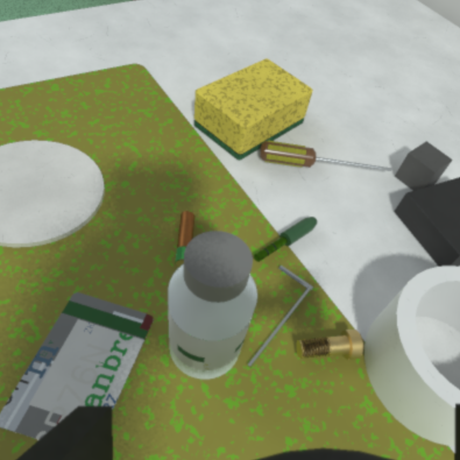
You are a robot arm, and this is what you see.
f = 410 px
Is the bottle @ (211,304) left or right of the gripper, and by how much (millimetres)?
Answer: Left 27 mm.
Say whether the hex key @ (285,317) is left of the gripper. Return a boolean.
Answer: False
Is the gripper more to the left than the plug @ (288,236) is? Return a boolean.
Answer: True
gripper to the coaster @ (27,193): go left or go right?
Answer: Left.
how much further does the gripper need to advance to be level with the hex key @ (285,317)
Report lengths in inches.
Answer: 5.8 in.
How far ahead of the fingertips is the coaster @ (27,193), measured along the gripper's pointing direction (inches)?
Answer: 6.8 in.
